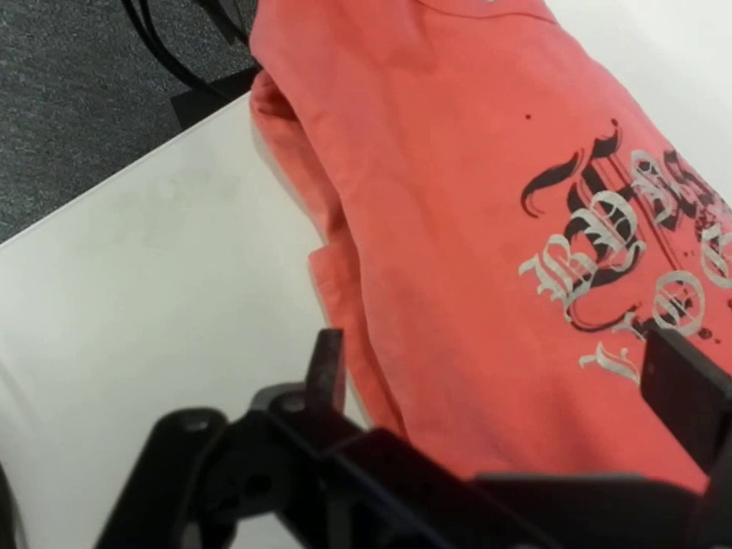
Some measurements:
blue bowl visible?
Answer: no
Camera-to-spot at pixel (725, 364) range, in inches? A rough figure will do. Number only.
Answer: 9
